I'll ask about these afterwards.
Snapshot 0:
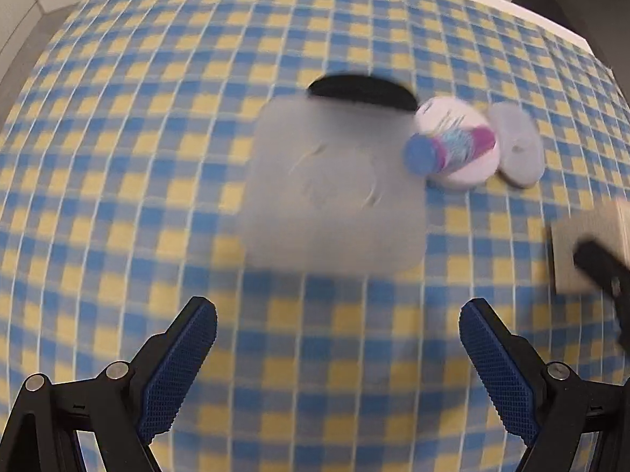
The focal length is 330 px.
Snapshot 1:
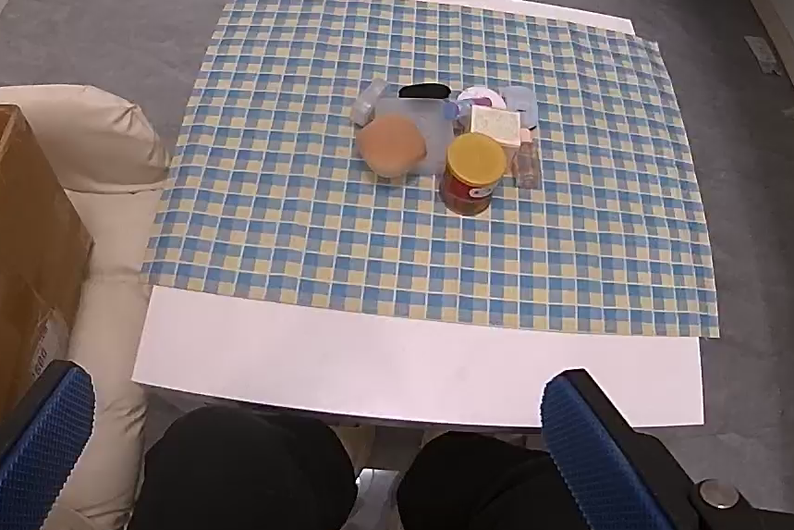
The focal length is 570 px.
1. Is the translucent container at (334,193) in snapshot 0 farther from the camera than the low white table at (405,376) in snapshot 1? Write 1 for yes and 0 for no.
0
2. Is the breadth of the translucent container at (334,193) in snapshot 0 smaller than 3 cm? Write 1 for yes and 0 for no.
0
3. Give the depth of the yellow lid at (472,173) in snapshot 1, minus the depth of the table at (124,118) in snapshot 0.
33.5 cm
